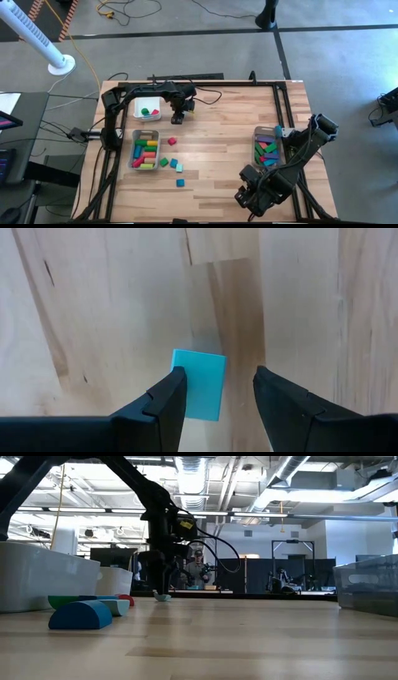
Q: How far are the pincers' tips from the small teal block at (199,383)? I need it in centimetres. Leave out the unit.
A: 1.2
